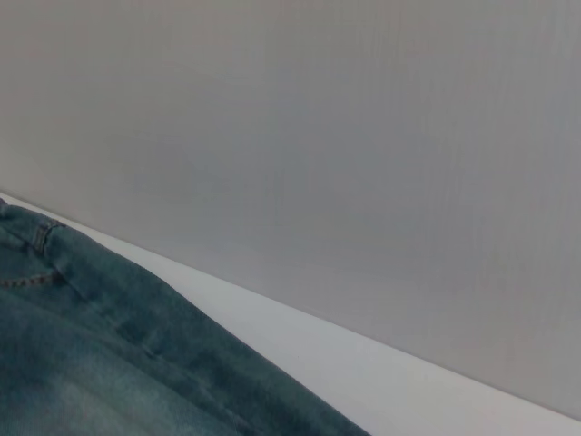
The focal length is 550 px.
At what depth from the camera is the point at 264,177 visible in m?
0.37

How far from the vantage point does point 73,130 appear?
466 millimetres

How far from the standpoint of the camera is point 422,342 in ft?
1.17

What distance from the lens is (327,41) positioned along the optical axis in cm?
31.2

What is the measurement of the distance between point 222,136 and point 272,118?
46 mm

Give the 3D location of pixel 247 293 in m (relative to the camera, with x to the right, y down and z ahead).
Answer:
(-0.038, 0.057, 0.423)

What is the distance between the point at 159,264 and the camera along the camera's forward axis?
456 millimetres

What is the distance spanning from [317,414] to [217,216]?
17.5 cm

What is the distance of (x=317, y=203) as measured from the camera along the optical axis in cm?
35.9

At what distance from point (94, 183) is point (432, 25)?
0.32 meters

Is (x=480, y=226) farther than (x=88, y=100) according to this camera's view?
No

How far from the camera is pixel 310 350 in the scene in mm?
366

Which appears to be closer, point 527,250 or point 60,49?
point 527,250

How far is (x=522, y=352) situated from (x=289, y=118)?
198 millimetres

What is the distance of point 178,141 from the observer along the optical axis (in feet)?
1.33

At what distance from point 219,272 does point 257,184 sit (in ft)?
0.31

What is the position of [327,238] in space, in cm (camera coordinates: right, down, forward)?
(2.0, 1.3, 36.6)

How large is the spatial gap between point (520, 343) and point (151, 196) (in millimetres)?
291

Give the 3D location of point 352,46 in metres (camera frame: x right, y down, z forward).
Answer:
(0.031, -0.095, 0.305)

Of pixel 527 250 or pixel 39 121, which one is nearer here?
pixel 527 250

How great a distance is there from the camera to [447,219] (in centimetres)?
31.6
